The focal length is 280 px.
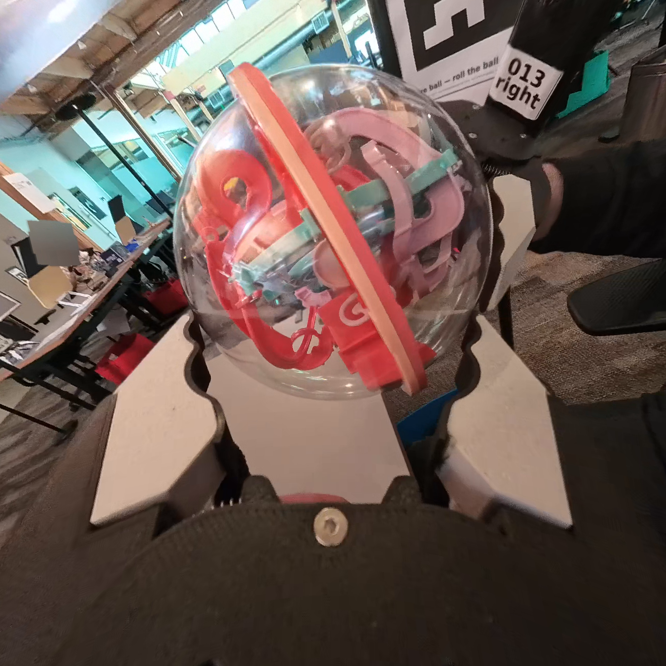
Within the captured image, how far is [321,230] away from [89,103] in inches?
158.65

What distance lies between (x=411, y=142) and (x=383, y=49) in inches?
19.49

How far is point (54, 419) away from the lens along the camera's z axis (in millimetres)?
2907

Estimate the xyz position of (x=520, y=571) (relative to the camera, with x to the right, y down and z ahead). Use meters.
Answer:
(0.029, 0.037, 0.044)

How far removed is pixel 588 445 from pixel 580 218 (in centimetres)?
26.2

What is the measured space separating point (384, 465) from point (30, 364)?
2635 millimetres

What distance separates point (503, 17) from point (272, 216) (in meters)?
0.483

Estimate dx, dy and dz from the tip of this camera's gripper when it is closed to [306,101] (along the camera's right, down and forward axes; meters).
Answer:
(-0.009, -0.061, -0.059)

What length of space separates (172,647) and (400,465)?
354mm

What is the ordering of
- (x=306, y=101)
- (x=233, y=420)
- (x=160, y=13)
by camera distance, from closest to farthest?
(x=306, y=101) < (x=233, y=420) < (x=160, y=13)

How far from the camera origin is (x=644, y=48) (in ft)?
7.504

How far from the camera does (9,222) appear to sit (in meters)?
4.870

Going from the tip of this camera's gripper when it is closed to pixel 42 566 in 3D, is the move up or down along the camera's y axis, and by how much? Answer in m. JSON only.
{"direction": "down", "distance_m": 0.055}

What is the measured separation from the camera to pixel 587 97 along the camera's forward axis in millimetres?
2134

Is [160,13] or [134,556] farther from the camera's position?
[160,13]

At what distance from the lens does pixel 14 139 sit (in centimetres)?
492.1

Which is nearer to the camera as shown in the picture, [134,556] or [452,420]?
[134,556]

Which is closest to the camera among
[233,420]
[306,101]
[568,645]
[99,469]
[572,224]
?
[568,645]

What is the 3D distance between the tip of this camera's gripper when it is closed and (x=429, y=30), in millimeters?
477

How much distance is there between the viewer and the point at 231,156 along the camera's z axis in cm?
9.3

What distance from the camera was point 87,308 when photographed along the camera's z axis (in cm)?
208.9

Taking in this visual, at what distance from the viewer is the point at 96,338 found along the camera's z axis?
4092 mm

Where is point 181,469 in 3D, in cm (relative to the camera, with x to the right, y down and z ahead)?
(-3.4, 3.0, 6.2)

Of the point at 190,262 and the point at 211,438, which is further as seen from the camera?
the point at 190,262

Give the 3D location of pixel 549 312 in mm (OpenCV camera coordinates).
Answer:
(896, -87, 1154)

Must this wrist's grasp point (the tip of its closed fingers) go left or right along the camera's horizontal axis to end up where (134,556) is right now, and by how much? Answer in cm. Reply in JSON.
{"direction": "left", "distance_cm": 3.5}

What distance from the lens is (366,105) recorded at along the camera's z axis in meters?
0.093
